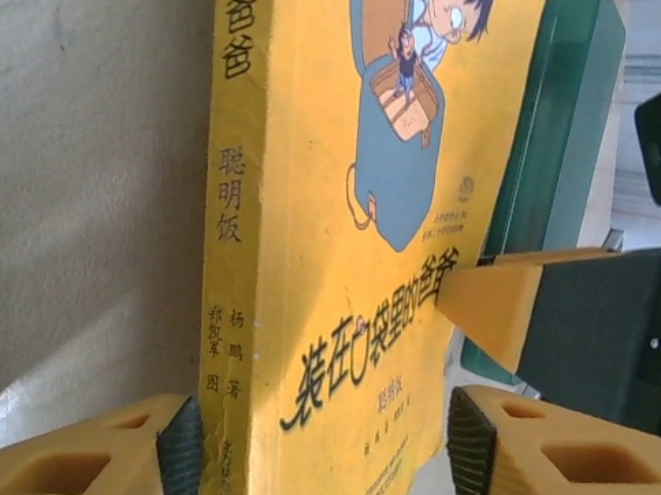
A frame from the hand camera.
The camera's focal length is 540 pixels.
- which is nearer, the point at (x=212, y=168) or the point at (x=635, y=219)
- The point at (x=212, y=168).
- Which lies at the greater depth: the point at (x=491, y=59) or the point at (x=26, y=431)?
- The point at (x=491, y=59).
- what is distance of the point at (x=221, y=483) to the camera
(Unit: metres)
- 0.101 meters.
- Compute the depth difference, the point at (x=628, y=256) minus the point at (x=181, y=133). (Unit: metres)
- 0.053 meters.
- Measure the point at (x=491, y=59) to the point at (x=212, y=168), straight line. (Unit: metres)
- 0.132 meters.
